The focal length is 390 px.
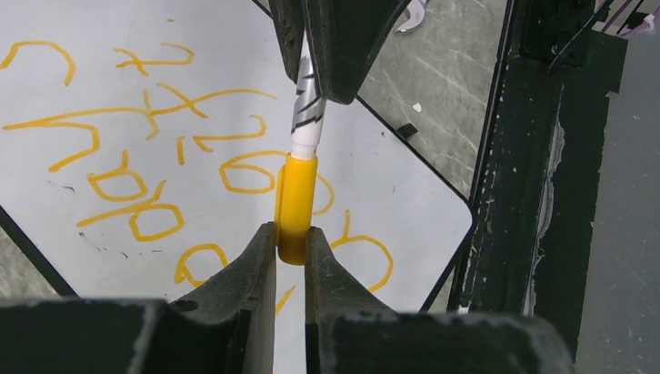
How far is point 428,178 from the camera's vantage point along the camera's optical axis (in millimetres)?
375

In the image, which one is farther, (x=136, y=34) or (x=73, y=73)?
(x=136, y=34)

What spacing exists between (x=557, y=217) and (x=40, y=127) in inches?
17.75

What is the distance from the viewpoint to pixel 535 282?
1.287 feet

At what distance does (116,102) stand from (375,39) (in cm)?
22.7

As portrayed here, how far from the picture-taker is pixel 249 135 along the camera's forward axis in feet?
1.01

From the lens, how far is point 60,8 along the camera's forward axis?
29.2 centimetres

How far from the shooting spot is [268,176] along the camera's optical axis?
295mm

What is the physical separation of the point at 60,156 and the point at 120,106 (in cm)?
5.7

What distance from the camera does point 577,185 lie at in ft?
1.35

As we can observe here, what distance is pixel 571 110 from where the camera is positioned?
1.405 ft

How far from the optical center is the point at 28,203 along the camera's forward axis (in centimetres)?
21.2

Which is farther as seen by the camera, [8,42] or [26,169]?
[8,42]

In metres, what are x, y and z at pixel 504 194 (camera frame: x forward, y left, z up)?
(0.411, -0.178, -0.008)

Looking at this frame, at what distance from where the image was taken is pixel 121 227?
228 mm

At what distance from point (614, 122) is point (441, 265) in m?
0.27

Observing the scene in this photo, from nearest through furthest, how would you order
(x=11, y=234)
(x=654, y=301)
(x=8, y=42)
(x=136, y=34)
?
(x=11, y=234) < (x=8, y=42) < (x=136, y=34) < (x=654, y=301)

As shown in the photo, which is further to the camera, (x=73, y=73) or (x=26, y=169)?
(x=73, y=73)

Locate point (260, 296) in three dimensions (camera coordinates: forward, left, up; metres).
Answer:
(0.088, 0.016, -0.025)

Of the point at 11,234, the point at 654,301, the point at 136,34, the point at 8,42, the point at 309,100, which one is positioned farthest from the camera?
the point at 654,301

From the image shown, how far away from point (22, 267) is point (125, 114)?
0.23m

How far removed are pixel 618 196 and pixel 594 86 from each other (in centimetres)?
12.0

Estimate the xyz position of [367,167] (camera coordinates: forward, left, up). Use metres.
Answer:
(0.347, -0.033, 0.017)
